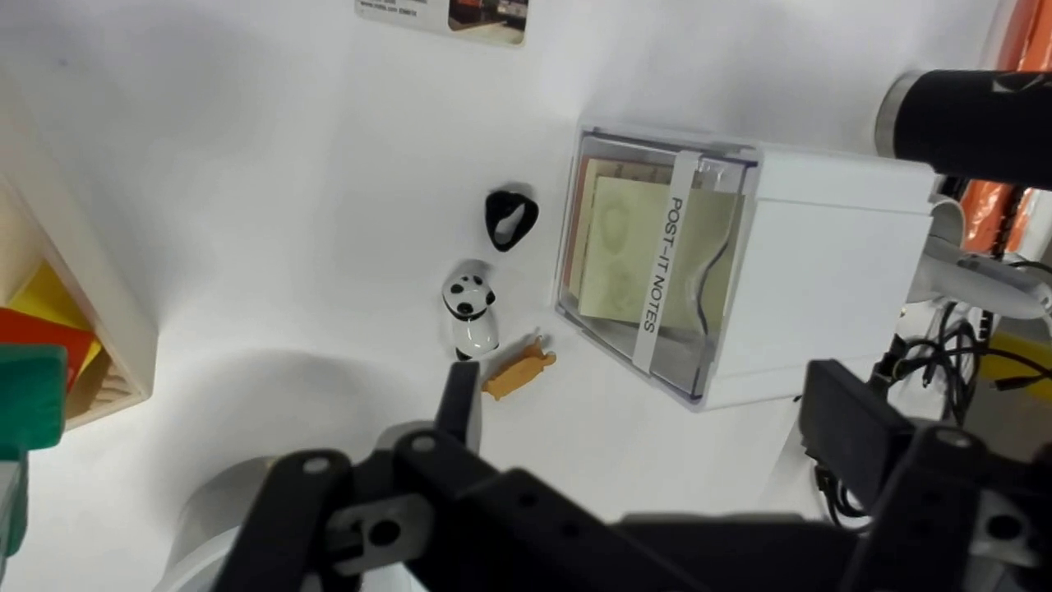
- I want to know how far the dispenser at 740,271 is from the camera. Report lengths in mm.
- Maybe 231 millimeters.
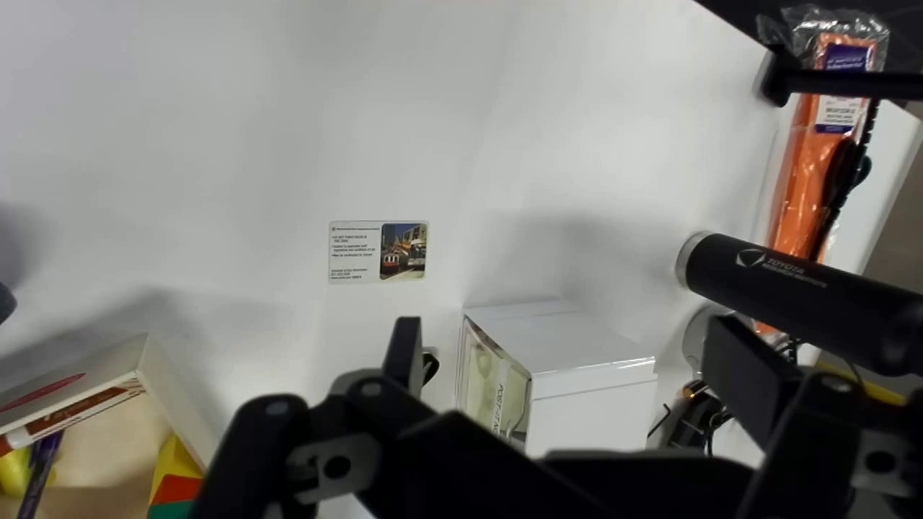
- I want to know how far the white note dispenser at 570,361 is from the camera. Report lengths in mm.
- Maybe 401 millimeters.
